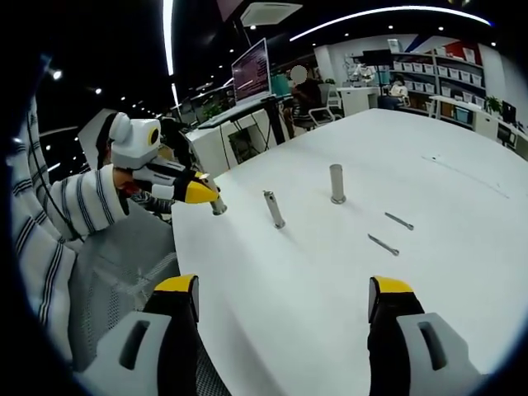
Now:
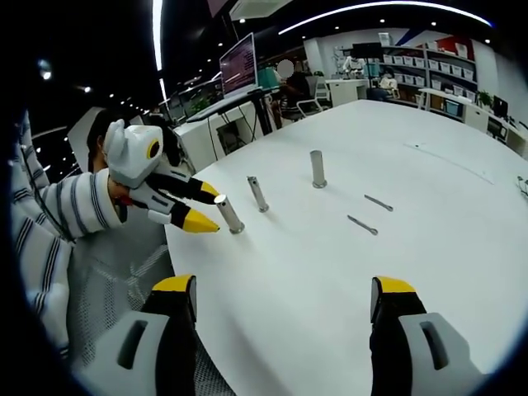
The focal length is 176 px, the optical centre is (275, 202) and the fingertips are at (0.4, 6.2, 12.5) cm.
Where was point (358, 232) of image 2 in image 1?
[378, 252]
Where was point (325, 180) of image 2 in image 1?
[344, 195]
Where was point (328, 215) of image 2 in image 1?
[347, 233]
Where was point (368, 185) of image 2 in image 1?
[388, 201]
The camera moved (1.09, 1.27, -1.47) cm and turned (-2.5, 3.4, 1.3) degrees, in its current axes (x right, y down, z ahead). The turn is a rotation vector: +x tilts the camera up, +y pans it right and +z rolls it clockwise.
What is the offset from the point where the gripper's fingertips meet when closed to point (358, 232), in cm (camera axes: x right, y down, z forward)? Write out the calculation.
Match in image 1: (378, 252)
Lens distortion: too large to triangulate
Depth ≈ 21.2 cm
Right of the camera ≈ 10.9 cm
Down from the camera ≈ 4.0 cm
Offset = (right, down, depth) - fingertips = (10.9, 4.0, 21.2) - (0.4, 6.2, 12.5) = (10.5, -2.2, 8.7) cm
Between the fingers? no
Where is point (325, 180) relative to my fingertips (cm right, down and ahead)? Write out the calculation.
Match in image 1: (344, 195)
Lens distortion: small
Corrected for the turn = (344, 195) rotated by (2.5, -3.4, -1.3) degrees = (332, 186)
Parallax in x = 332 - 325 = 7 px, too small to triangulate
Depth ≈ 30.5 cm
Right of the camera ≈ 8.9 cm
Down from the camera ≈ -4.0 cm
Offset = (right, down, depth) - fingertips = (8.9, -4.0, 30.5) - (0.4, 6.2, 12.5) = (8.5, -10.2, 18.0) cm
Between the fingers? no
